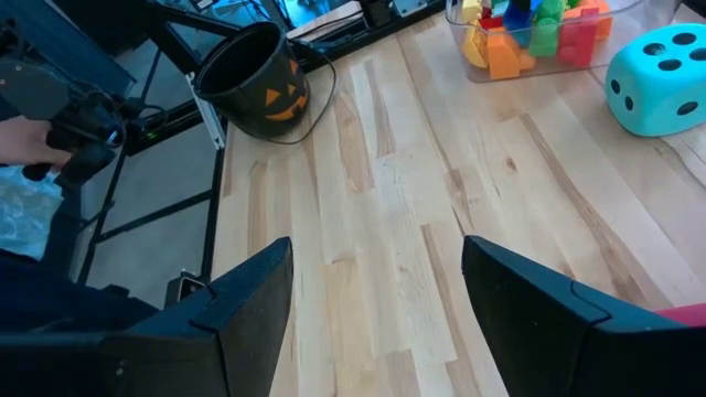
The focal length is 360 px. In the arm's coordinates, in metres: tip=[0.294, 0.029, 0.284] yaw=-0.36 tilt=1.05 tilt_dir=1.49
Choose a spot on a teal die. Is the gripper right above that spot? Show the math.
Teal die: at (655, 77)
Going straight down, the gripper lands at: (504, 385)
Error right in the image ≈ 0.203 m
Error up in the image ≈ 0.239 m
Image right, in the arm's axes = (cos(yaw), sin(yaw)) = (cos(-0.36), sin(-0.36)) = (0.936, -0.352)
Image up, in the arm's axes = (-sin(yaw), cos(yaw)) = (0.352, 0.936)
Move = error right × image right + error up × image up = 0.203 × (0.936, -0.352) + 0.239 × (0.352, 0.936) = (0.274, 0.152) m
New position = tip + move = (0.294, 0.029) + (0.274, 0.152) = (0.568, 0.181) m
Distance to move = √(0.274² + 0.152²) = 0.313 m
Lined up (within 0.02 m)? 0.313 ≥ 0.02, so no
